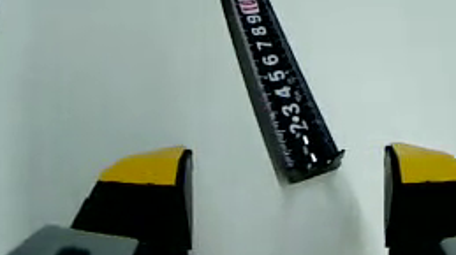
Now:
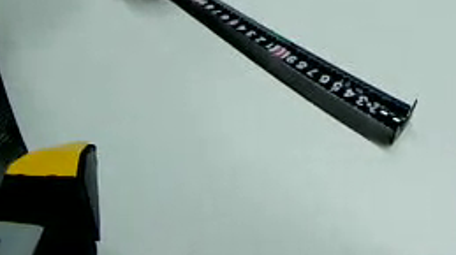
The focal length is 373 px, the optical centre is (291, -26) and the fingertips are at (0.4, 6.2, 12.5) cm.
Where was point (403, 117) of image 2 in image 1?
[324, 160]
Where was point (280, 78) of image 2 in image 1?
[233, 35]
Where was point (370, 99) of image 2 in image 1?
[301, 113]
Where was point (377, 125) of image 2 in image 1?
[282, 153]
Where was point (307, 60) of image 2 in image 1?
[268, 28]
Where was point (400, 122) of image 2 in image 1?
[316, 163]
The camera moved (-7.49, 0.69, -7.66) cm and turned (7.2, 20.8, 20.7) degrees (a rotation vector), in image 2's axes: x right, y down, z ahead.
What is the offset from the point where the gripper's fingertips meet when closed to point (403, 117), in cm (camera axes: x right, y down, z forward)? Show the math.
Match in image 1: (324, 160)
Lens distortion: large, but it has little effect on this depth
Without the rotation = (324, 160) rotated by (-7.2, -20.8, -20.7) degrees = (265, 221)
Disparity in x = 265 - 403 = -138 px
Pixels from centre = 265 - 291 = -26 px
Depth = (focal length * move right - pixels from centre * move ahead) / disparity = (373 * (-7.49) - (-26) * (-7.66)) / (-138) = (-2793.77 - 199.16) / (-138) = -2992.93 / (-138) = 21.7 cm
Right of the camera ≈ 7.1 cm
Down from the camera ≈ 9.1 cm
From the fingertips = (right, down, depth) - fingertips = (7.1, 9.1, 21.7) - (0.4, 6.2, 12.5) = (6.7, 2.9, 9.2) cm
Between the fingers? no
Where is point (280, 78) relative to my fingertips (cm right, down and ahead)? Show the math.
Match in image 1: (233, 35)
Lens distortion: small
Without the rotation = (233, 35) rotated by (-7.2, -20.8, -20.7) degrees = (118, 141)
Disparity in x = 118 - 280 = -162 px
Pixels from centre = 118 - 291 = -173 px
Depth = (focal length * move right - pixels from centre * move ahead) / disparity = (373 * (-7.49) - (-173) * (-7.66)) / (-162) = (-2793.77 - 1325.18) / (-162) = -4118.95 / (-162) = 25.4 cm
Right of the camera ≈ -0.7 cm
Down from the camera ≈ 7.3 cm
From the fingertips = (right, down, depth) - fingertips = (-0.7, 7.3, 25.4) - (0.4, 6.2, 12.5) = (-1.1, 1.1, 12.9) cm
Between the fingers? no
